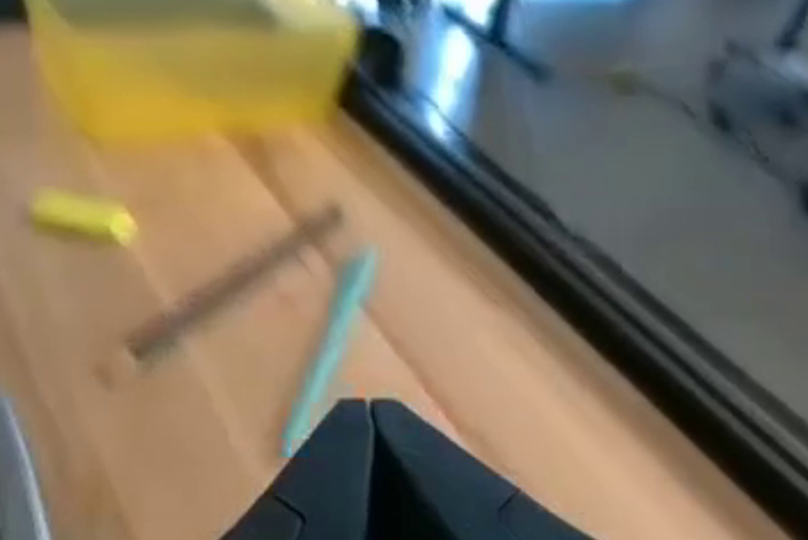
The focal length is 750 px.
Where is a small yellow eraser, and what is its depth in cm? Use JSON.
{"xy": [83, 217], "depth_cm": 36.6}
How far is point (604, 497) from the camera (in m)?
0.29
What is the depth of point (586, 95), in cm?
289.5
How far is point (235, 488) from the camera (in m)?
0.27
